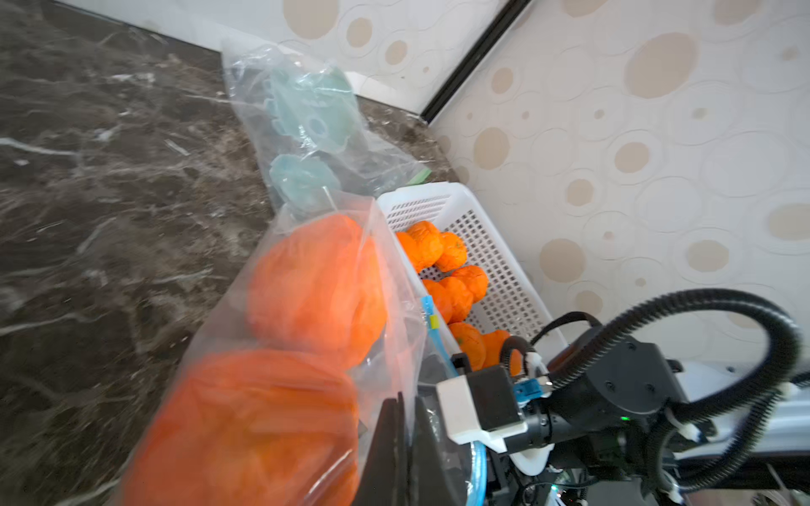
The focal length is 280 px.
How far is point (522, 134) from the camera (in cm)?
73.7
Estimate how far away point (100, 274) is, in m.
0.243
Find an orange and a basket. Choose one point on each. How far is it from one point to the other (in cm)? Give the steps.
Orange: at (471, 275), depth ≈ 47.9 cm
Basket: at (513, 310), depth ≈ 50.8 cm
Gap in the image plane ≈ 10.3 cm
Depth gap = 50.8 - 47.9 = 2.9 cm
Total distance = √(gap in the image plane² + depth gap²) = √(10.3² + 2.9²) = 10.7 cm
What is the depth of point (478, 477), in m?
0.206
